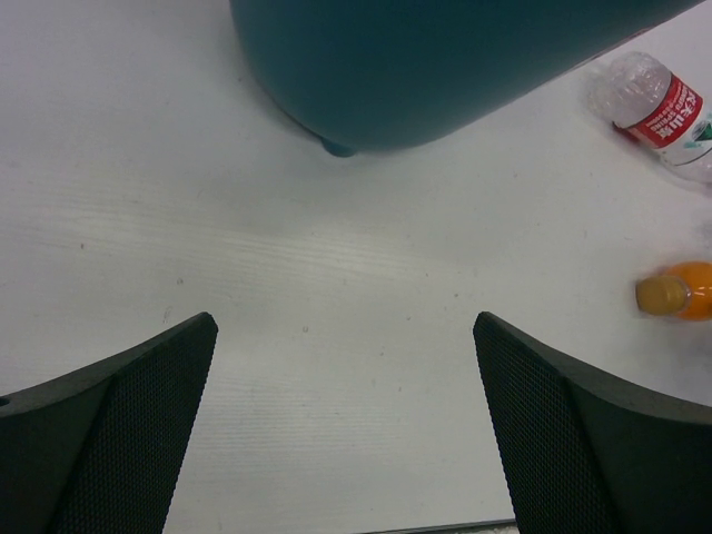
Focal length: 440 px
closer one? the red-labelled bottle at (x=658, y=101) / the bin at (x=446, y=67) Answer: the bin
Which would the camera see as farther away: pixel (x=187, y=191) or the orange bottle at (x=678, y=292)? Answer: the orange bottle at (x=678, y=292)
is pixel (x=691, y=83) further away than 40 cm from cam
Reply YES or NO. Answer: YES
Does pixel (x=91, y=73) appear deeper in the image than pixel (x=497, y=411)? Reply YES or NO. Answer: YES
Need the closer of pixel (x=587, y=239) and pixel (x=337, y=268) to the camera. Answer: pixel (x=337, y=268)
